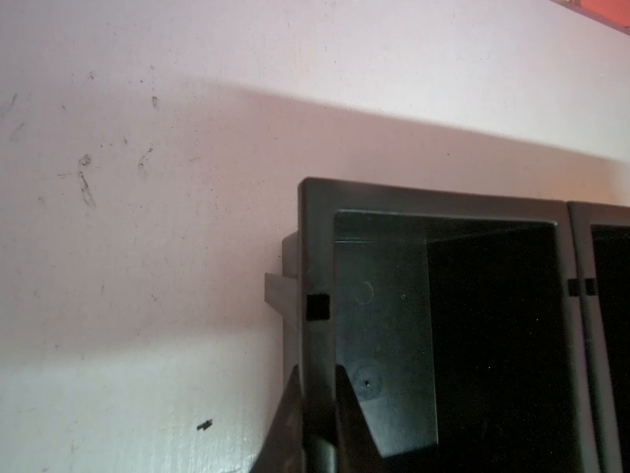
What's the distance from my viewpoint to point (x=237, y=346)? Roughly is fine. Roughly 14cm from the viewpoint.
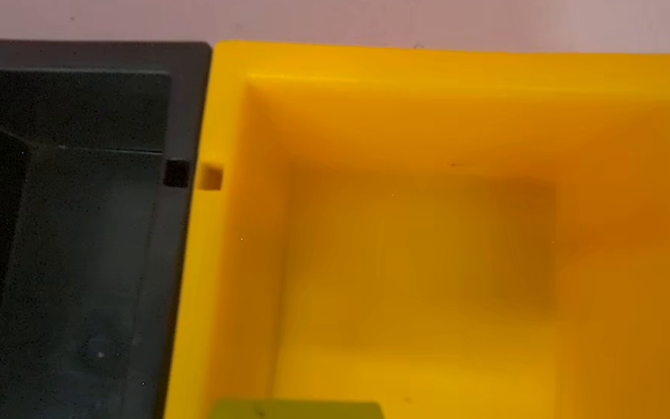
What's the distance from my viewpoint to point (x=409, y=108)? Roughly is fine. Roughly 15cm from the viewpoint.
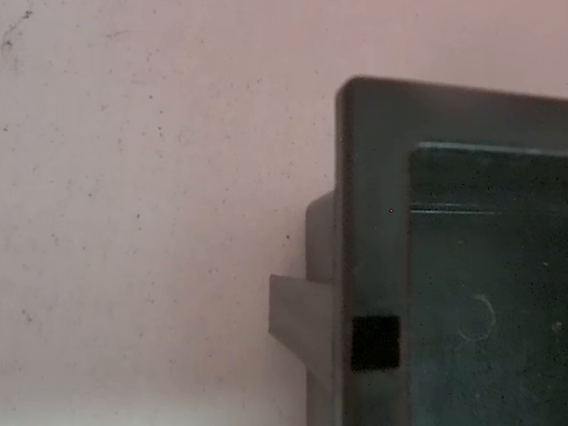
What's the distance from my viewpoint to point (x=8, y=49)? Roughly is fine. Roughly 14cm from the viewpoint.
